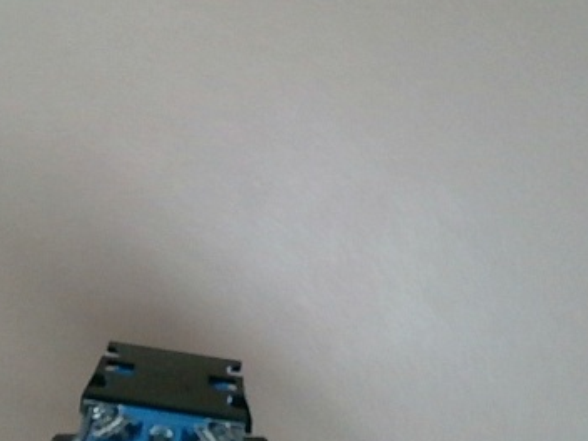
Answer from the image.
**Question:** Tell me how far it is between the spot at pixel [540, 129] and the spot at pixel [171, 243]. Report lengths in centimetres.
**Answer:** Approximately 20.0 cm

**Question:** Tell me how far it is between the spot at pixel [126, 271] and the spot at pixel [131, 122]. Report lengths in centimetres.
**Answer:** Approximately 8.0 cm

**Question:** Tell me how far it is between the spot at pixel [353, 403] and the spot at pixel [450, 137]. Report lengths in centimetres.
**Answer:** Approximately 14.7 cm

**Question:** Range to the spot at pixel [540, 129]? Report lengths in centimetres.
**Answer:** Approximately 35.4 cm

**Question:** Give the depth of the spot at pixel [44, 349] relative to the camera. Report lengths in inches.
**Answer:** Approximately 13.0 in

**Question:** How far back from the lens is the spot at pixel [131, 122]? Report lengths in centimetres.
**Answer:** Approximately 34.1 cm

